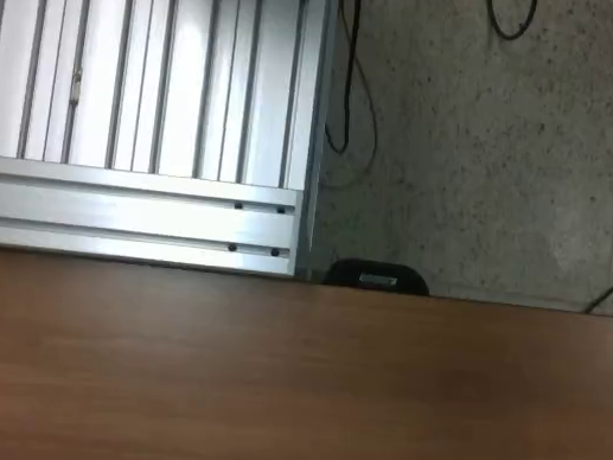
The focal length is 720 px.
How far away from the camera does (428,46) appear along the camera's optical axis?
1.25 m

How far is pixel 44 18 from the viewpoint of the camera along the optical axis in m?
0.51

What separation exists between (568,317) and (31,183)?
1.301ft

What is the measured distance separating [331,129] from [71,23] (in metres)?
0.76

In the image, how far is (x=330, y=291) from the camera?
54.7 cm

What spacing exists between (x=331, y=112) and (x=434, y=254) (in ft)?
0.98

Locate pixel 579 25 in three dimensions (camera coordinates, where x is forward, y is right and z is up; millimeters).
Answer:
(1248, 466, 349)

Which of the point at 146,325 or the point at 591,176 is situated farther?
the point at 591,176

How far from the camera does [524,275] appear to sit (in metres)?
1.21

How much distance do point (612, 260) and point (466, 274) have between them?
0.805ft

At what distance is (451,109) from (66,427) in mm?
888

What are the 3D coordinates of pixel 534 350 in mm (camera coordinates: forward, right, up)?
(541, 171, -90)

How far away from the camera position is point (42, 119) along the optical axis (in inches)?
19.69

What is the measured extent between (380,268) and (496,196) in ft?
1.49

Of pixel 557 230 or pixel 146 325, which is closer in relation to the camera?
pixel 146 325

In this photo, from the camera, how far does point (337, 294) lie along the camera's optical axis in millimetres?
547

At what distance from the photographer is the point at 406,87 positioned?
4.074 feet

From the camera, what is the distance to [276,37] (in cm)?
49.9

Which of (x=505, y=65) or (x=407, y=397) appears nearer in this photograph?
(x=407, y=397)

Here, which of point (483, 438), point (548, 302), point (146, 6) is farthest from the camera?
point (548, 302)

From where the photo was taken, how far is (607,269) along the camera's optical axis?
3.983 ft

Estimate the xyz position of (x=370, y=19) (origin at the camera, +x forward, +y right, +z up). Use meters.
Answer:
(1.252, 0.110, 0.361)

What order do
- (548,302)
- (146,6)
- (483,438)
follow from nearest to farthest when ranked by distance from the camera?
(146,6) → (483,438) → (548,302)
